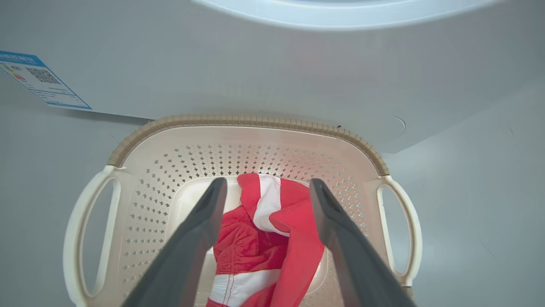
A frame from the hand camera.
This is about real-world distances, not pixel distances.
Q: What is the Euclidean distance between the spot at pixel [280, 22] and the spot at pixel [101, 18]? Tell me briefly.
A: 14 centimeters or so.
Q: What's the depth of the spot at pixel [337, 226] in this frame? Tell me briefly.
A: The depth is 7 centimeters.
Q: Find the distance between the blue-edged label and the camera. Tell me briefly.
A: About 22 centimeters.
